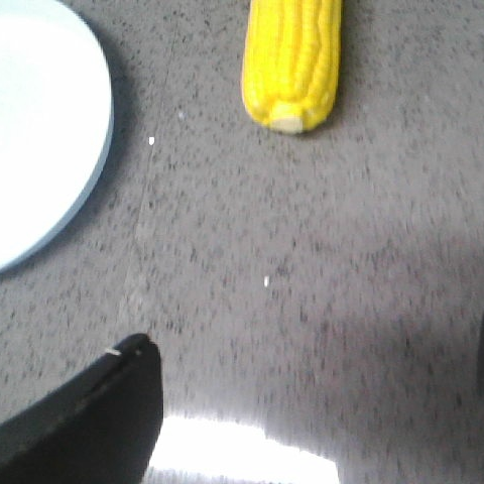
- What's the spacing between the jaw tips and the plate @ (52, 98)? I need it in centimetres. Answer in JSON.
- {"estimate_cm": 26.5}
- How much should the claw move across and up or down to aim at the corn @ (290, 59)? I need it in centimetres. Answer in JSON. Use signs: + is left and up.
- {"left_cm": 1.5, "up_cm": 6.3}
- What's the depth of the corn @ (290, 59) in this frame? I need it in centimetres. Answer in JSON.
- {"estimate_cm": 24.4}
